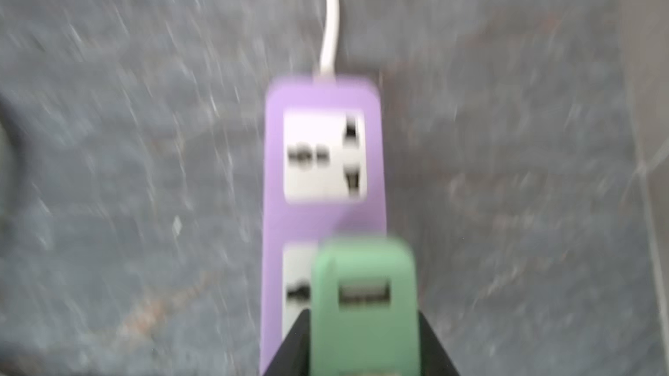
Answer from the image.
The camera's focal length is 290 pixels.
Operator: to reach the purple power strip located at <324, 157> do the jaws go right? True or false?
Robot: false
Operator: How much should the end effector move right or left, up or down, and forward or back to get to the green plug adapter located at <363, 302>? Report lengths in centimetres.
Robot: left by 0.1 cm; up by 3.0 cm; back by 1.7 cm
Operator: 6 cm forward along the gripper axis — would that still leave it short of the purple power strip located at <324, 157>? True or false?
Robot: false
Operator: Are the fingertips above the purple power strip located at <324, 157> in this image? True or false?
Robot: false
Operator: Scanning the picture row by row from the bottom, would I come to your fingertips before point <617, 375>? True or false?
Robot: false
